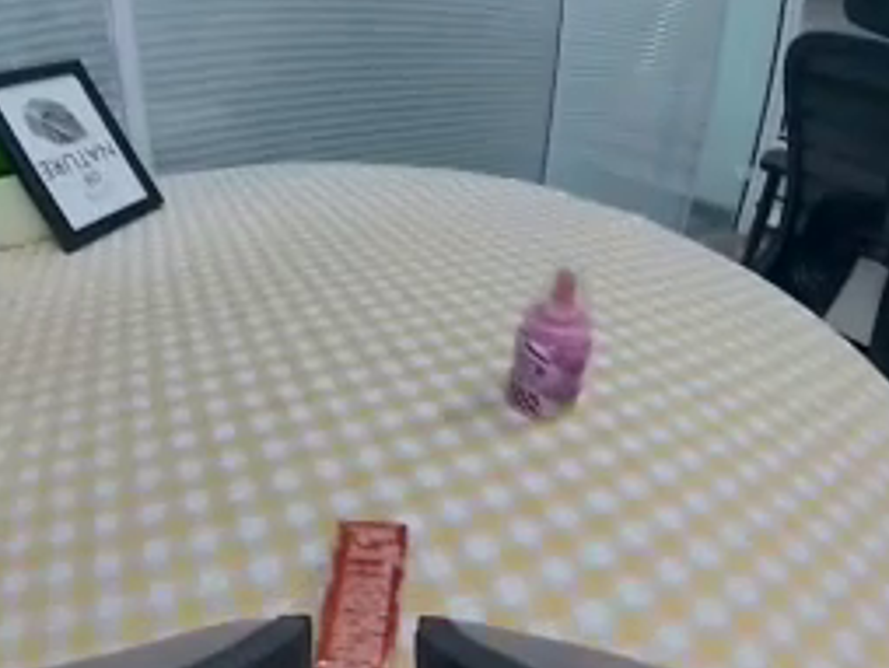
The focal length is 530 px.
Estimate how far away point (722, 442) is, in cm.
23.0
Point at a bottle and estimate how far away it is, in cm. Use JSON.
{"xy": [558, 327], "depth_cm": 22.9}
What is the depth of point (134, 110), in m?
0.765
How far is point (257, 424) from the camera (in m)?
0.253
